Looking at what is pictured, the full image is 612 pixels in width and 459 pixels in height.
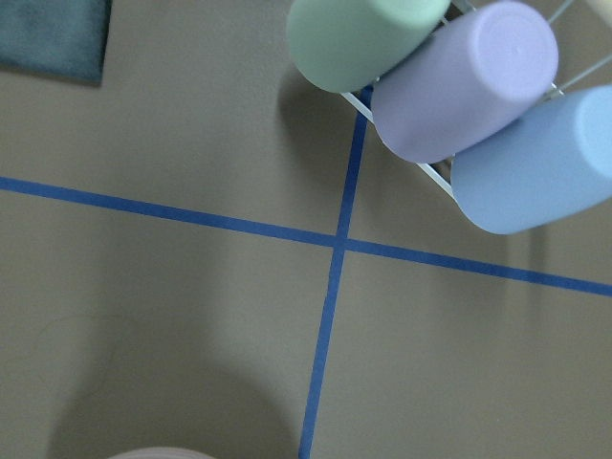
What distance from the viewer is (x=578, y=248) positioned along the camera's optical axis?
39.3cm

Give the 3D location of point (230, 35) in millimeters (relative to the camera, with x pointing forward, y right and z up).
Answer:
(368, -63, 160)

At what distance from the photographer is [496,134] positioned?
0.276 m

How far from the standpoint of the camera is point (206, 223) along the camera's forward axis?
1.193 ft

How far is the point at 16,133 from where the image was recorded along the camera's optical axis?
1.153 ft

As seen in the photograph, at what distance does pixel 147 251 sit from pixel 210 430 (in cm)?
15.5

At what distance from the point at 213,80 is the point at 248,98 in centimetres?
3.2

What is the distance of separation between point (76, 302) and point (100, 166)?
0.363 ft

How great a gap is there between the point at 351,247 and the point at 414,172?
8.4cm

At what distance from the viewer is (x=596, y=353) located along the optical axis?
39.3 cm

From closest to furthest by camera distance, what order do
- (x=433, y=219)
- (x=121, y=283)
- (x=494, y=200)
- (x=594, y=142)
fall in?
1. (x=594, y=142)
2. (x=494, y=200)
3. (x=121, y=283)
4. (x=433, y=219)

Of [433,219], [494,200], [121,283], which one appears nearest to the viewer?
[494,200]

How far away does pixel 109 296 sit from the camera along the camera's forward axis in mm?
356

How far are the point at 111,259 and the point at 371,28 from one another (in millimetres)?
263

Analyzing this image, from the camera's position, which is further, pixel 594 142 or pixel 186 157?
pixel 186 157

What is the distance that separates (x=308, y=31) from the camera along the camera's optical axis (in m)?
0.271

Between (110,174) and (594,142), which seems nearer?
(594,142)

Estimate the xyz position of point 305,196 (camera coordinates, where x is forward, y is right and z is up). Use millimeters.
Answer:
(371, -1, 27)

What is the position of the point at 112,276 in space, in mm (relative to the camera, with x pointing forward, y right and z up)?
(356, -157, -39)

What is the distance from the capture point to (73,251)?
35.4 centimetres

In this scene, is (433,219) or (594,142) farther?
(433,219)

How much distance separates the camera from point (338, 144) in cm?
37.4

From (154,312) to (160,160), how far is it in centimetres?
12.4
